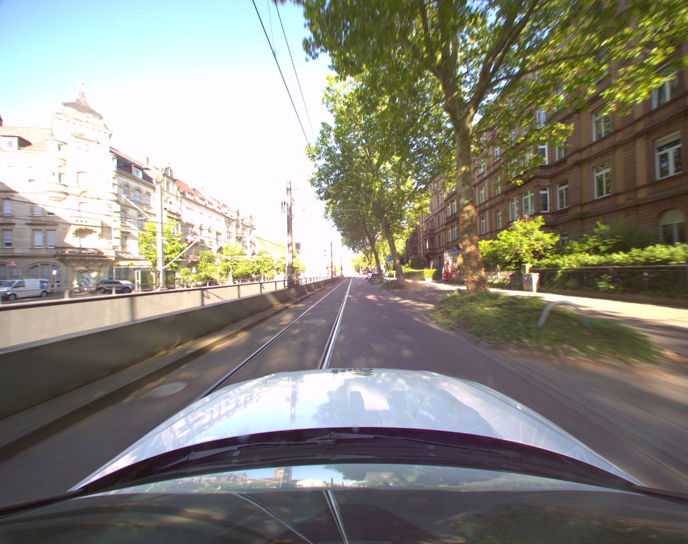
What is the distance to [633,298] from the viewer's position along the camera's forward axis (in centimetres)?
920

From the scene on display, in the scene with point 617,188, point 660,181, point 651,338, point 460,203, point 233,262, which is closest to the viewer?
point 651,338

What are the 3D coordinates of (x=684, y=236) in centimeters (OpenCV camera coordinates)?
(1624, -165, 1247)

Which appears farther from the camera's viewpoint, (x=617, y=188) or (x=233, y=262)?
(x=233, y=262)

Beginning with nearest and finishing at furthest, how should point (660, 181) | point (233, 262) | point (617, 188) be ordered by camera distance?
point (660, 181) < point (617, 188) < point (233, 262)

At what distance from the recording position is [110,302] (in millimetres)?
12144

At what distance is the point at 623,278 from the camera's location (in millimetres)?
9938

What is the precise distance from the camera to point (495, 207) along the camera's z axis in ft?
94.8

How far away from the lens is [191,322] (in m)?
5.64

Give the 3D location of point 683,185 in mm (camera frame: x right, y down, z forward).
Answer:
(16205, -4089, 12474)

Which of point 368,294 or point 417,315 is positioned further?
point 368,294

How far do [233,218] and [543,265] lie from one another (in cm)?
6615

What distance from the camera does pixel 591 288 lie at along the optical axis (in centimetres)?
1099

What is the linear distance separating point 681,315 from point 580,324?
4.85m

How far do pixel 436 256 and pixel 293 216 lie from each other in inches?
1547

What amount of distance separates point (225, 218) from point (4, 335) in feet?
191

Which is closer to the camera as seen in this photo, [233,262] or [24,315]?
[24,315]

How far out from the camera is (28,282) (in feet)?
81.7

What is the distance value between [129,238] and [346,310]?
39173mm

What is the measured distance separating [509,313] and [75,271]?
42232 mm

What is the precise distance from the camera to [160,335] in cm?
477

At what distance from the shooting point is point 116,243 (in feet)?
104

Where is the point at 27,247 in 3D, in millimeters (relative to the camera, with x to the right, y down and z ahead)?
(-35523, -2484, 28487)
